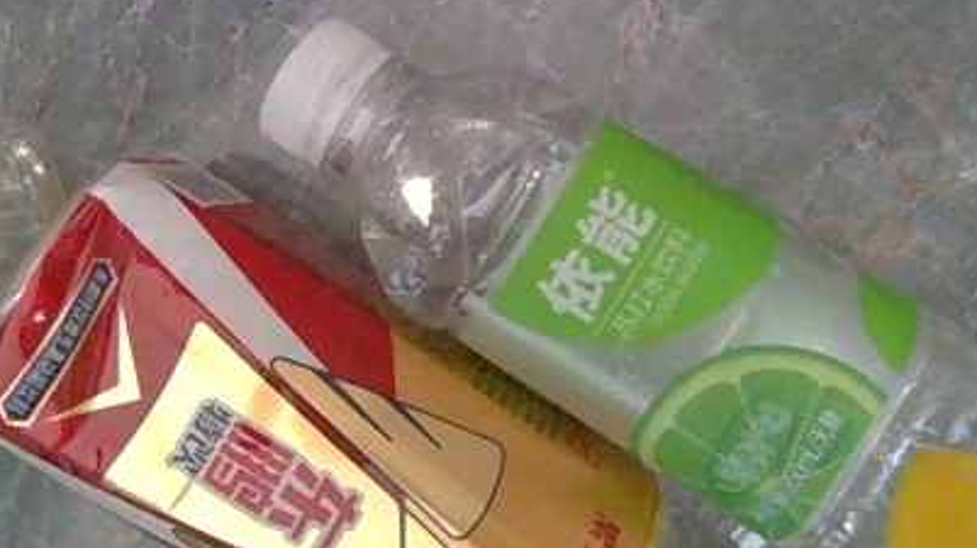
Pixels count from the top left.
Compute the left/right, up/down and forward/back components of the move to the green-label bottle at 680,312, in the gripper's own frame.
0.050m to the right, 0.038m down and 0.080m forward
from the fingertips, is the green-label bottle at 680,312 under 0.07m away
nope
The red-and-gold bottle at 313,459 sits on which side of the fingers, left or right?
left
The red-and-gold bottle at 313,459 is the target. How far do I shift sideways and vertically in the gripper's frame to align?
0.021m to the left and 0.064m down
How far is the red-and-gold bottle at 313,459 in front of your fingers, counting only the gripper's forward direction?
~0.069m
